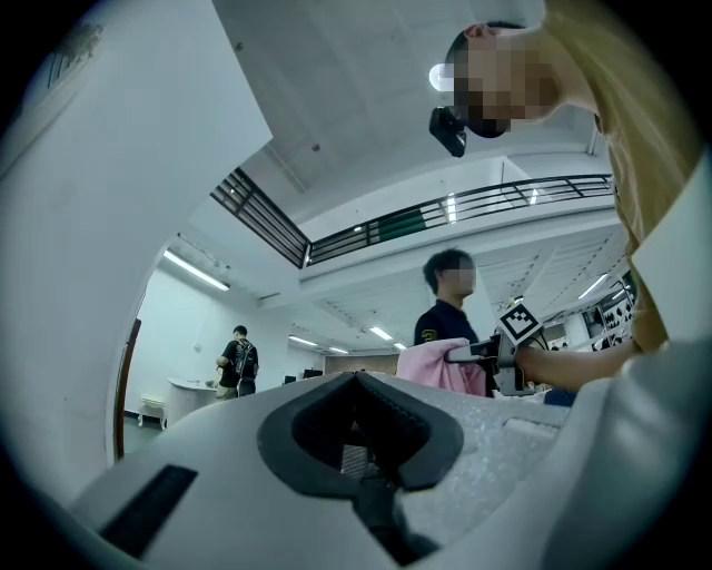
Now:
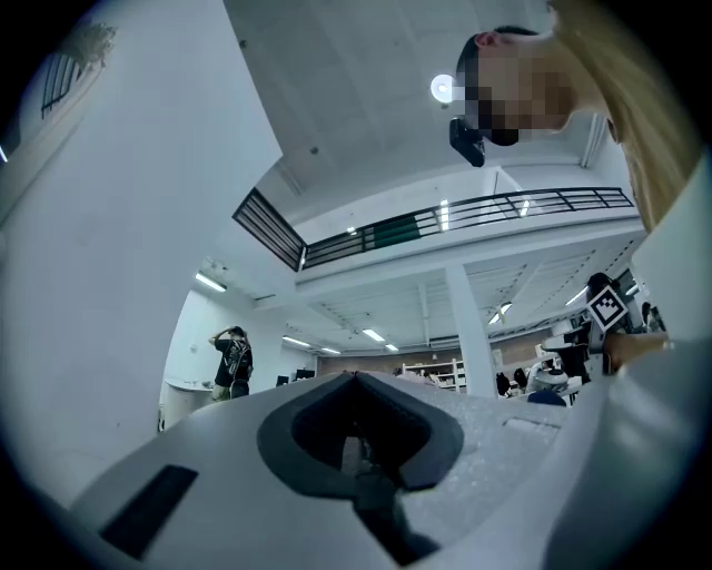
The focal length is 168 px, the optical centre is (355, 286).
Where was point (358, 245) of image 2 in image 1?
[363, 240]
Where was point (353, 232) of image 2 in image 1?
[357, 227]
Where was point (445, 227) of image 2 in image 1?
[452, 218]
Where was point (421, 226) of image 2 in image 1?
[427, 218]
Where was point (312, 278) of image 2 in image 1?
[316, 275]
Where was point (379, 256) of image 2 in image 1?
[384, 250]
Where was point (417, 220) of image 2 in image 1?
[423, 213]
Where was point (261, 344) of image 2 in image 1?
[267, 343]
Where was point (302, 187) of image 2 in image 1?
[305, 185]
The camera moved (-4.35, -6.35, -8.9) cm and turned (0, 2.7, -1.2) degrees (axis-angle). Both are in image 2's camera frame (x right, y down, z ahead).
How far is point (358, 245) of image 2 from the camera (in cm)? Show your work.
Same point in image 1: (363, 240)
Lens distortion: small
Corrected for the turn = (363, 240) rotated by (0, -2.7, 1.2) degrees = (356, 240)
Parallax in y = 240 - 245 = -5 px, too small to triangulate
Depth ≈ 298.1 cm
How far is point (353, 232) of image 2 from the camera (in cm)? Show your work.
Same point in image 1: (357, 227)
Lens distortion: small
Corrected for the turn = (357, 227) rotated by (0, -2.7, 1.2) degrees = (350, 227)
Parallax in y = 227 - 232 = -5 px, too small to triangulate
Depth ≈ 319.0 cm
